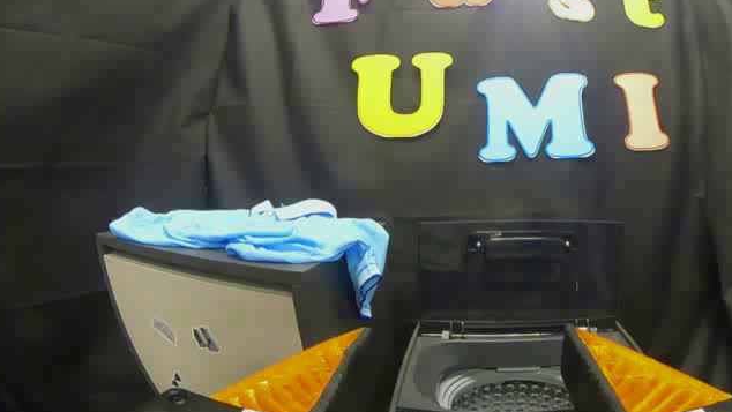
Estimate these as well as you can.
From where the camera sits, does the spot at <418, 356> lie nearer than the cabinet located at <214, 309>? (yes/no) No.
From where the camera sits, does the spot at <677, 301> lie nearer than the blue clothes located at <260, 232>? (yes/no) No.
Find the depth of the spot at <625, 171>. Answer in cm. 93
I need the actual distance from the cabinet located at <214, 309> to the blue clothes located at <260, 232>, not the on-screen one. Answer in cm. 13
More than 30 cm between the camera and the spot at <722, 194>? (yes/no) Yes.
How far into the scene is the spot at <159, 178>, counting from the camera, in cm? 99
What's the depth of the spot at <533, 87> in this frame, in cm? 101
